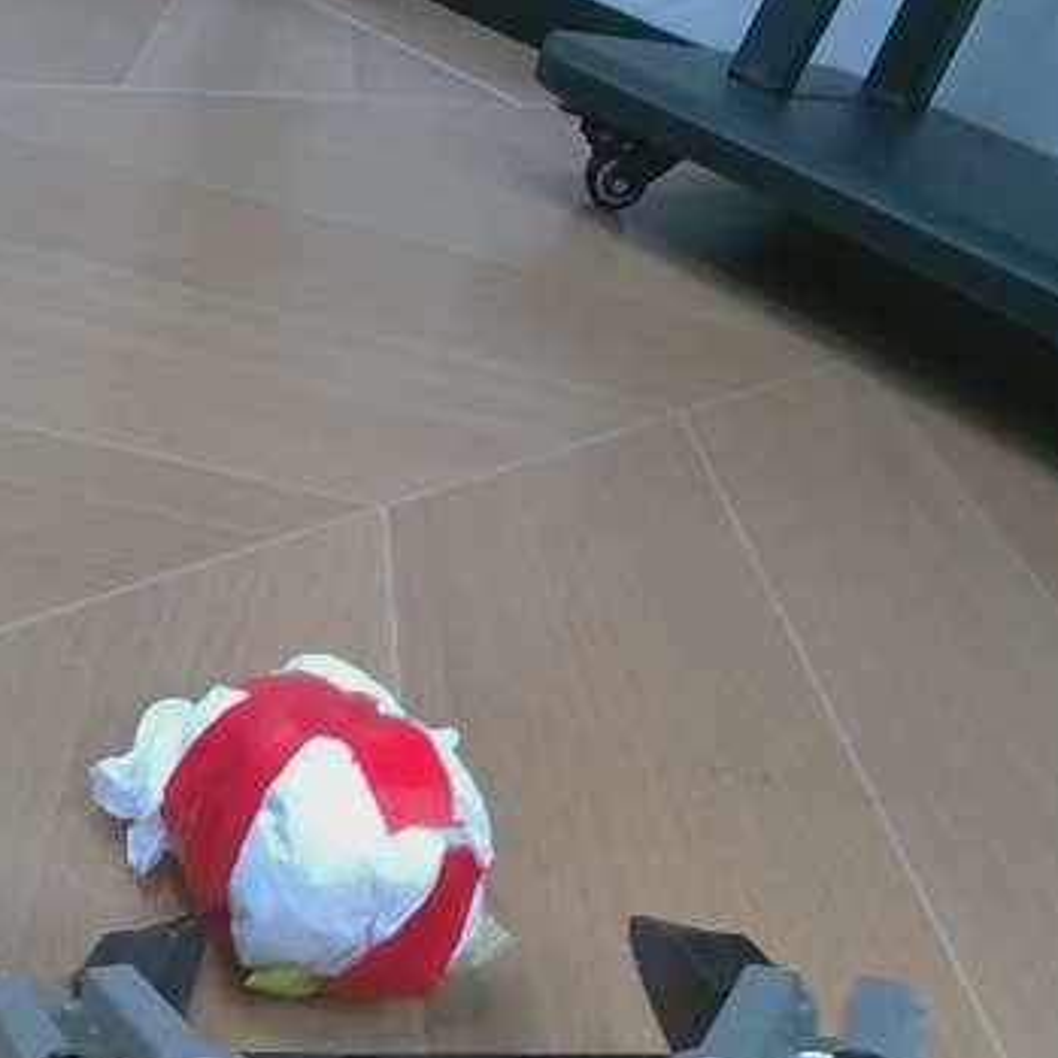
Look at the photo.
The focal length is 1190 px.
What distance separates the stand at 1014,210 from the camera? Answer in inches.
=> About 25.9 inches.
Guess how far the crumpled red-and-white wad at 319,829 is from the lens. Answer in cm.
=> I'd estimate 21.1 centimetres.
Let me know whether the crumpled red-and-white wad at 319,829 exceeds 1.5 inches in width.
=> Yes
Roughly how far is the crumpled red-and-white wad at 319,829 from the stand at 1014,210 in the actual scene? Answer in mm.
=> Roughly 650 millimetres in a straight line.
